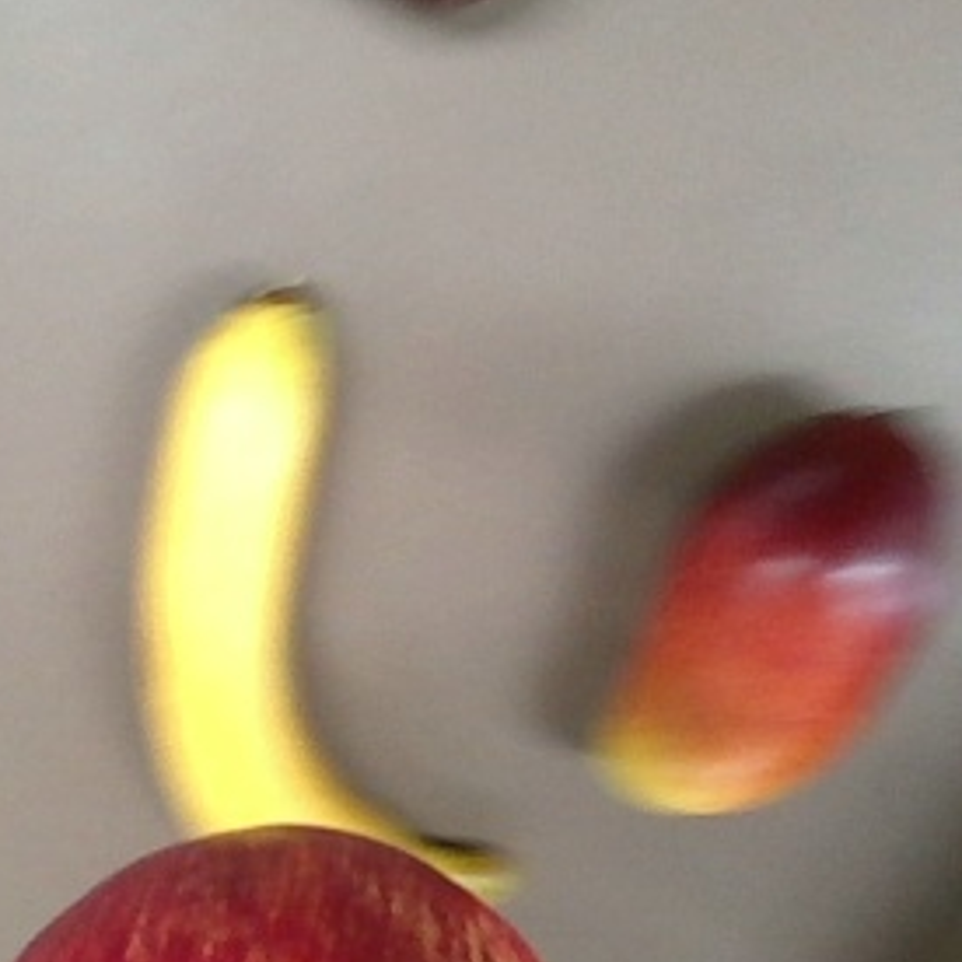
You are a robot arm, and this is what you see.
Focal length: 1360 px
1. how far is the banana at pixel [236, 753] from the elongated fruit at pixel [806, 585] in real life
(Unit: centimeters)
15.4
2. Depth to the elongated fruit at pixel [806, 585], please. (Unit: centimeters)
33.4
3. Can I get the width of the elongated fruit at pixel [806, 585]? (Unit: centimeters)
6.5
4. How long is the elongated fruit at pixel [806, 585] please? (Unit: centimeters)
12.0
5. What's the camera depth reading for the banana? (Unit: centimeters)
36.9
